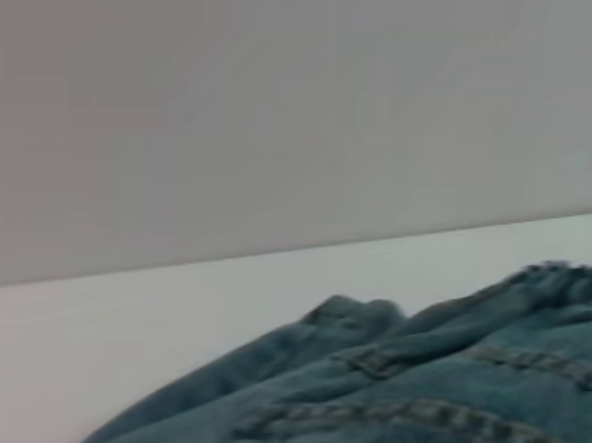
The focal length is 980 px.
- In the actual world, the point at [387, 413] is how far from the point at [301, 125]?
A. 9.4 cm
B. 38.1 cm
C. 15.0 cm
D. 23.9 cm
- D.
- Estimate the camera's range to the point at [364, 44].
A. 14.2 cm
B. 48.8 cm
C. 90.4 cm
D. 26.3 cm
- B.
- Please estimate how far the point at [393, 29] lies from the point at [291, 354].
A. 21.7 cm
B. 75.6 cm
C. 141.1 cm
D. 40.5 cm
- A.
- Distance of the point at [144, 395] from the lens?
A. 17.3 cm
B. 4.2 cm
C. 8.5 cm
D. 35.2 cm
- D.
